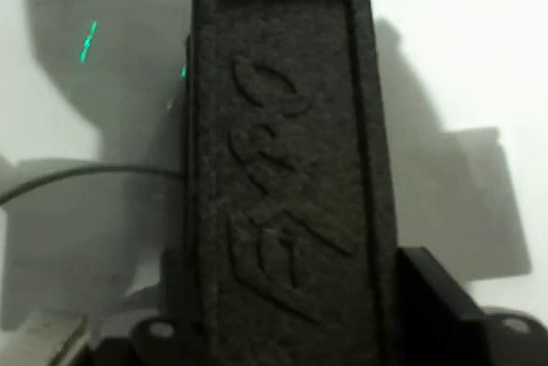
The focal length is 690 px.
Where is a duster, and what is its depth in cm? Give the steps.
Pixel: (288, 193)
Endpoints: (186, 217), (393, 199)
Apparent size = sqrt((393 - 186)^2 + (217 - 199)^2) = 208 px
True size: about 4.8 cm
Distance = focal length * true size / apparent size = 690 * 4.8 / 208 = 15.9 cm
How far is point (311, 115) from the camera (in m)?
0.169
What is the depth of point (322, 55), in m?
0.176
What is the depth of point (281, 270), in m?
0.154
